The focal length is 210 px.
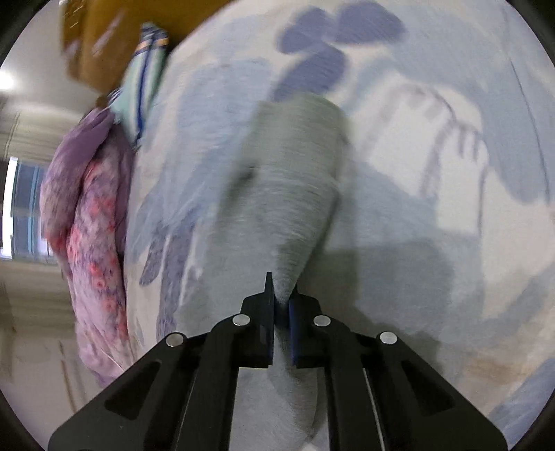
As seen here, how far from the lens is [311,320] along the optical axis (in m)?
0.08

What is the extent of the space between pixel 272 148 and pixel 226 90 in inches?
6.31

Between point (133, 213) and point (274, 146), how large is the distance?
1.486 ft

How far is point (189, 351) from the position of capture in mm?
61

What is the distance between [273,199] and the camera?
148 mm

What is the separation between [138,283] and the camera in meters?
0.39

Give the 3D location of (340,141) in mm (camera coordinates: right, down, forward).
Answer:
(44, -59, 137)

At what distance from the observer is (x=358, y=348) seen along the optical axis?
61mm

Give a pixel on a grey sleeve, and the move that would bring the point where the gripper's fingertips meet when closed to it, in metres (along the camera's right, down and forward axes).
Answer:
(295, 173), offset (0.011, -0.071, 0.010)

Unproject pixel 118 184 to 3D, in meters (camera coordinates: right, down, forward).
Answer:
(-0.424, -0.109, 0.448)

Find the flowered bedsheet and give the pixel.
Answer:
(451, 104)

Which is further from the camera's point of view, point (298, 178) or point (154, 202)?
point (154, 202)

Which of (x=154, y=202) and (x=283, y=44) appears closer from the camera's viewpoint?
(x=283, y=44)

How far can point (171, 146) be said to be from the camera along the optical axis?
0.33m

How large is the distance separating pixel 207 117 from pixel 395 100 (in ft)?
0.79

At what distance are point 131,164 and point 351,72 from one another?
0.61m

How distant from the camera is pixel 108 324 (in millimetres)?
385

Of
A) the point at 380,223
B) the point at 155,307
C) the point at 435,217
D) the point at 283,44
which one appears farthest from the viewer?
the point at 155,307

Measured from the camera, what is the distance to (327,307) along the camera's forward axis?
0.13m

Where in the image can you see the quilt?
(86,225)
